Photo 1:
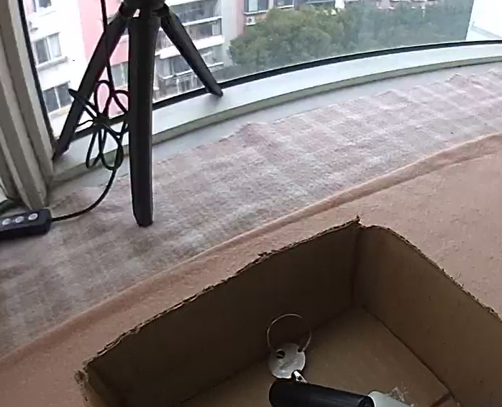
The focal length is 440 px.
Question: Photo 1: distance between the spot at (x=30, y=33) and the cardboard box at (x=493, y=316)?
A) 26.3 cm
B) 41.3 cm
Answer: B

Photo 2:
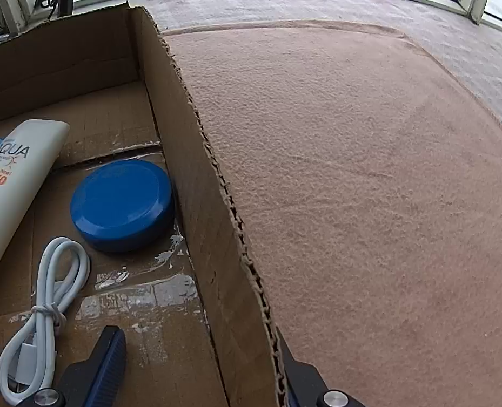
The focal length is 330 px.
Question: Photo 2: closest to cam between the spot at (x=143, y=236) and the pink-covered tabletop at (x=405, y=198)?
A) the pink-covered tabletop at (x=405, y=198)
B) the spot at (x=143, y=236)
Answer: B

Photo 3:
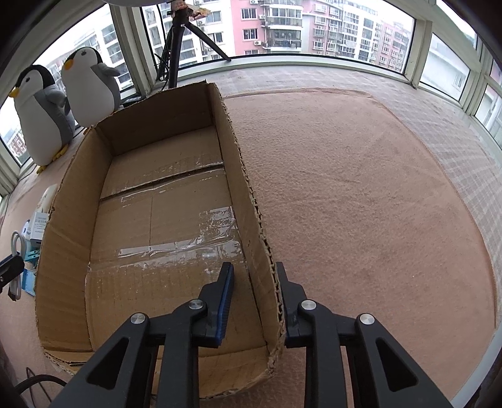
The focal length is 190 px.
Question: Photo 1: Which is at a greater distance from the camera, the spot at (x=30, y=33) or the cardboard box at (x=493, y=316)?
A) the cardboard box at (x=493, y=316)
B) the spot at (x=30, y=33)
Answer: B

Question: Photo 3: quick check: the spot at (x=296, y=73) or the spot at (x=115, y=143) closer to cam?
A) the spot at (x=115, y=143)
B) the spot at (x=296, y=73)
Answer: A

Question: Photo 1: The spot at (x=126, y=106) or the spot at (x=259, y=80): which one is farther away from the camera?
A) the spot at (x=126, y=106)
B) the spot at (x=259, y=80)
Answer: B

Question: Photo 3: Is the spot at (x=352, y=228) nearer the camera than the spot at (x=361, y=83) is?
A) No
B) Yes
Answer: B

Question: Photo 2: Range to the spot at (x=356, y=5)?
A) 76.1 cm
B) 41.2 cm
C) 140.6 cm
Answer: B

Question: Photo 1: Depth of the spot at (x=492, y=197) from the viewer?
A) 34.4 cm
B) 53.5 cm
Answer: A

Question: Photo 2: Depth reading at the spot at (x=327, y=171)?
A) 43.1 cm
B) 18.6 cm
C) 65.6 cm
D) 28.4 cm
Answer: B

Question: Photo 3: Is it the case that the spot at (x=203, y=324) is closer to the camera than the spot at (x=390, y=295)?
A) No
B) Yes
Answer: B

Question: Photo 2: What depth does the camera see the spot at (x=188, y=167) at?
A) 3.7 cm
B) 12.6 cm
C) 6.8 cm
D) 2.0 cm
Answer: B

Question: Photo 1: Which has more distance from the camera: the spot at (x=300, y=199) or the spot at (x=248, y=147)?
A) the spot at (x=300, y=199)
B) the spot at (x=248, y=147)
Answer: B

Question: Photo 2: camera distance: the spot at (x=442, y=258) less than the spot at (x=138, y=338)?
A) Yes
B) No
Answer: B

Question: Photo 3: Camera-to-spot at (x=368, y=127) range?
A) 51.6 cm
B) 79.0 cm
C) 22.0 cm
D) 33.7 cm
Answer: C

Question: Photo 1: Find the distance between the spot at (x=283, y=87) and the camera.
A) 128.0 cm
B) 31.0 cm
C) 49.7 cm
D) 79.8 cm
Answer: C

